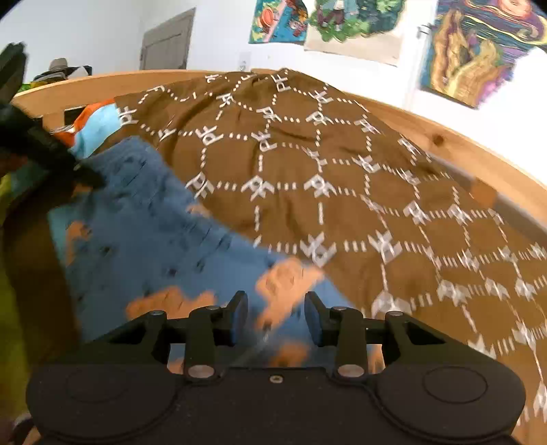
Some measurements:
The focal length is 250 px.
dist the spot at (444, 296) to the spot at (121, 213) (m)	0.338
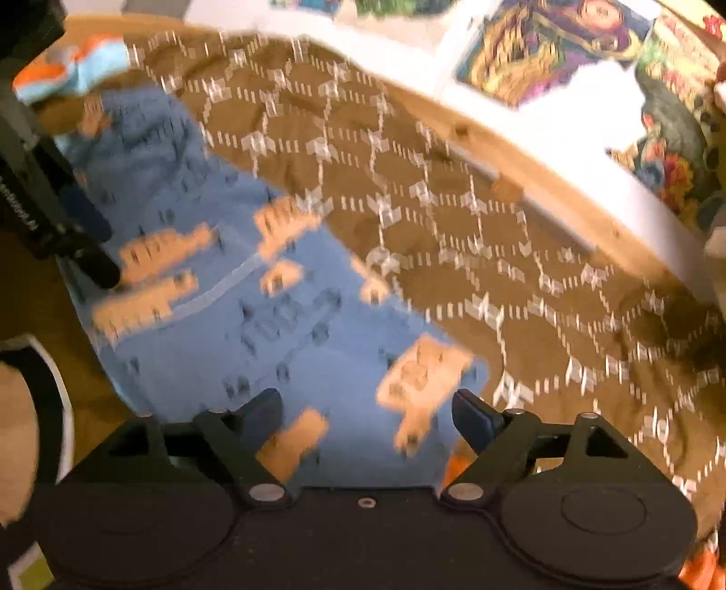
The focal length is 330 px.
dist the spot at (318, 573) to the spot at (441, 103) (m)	0.593
